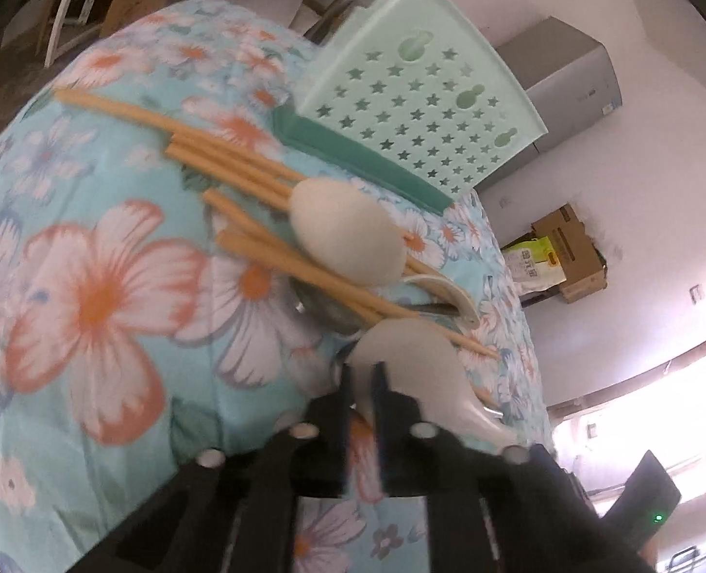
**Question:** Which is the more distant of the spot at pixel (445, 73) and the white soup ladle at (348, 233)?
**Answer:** the spot at pixel (445, 73)

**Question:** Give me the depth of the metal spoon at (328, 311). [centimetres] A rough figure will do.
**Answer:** roughly 13 centimetres

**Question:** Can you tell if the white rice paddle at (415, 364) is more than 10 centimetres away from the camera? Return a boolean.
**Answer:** true

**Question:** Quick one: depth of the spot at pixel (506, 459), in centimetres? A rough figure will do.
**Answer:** roughly 6 centimetres

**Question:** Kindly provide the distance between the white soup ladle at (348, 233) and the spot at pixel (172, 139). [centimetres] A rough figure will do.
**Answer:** roughly 9 centimetres

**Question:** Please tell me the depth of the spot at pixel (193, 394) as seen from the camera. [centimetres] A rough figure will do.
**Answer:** roughly 7 centimetres

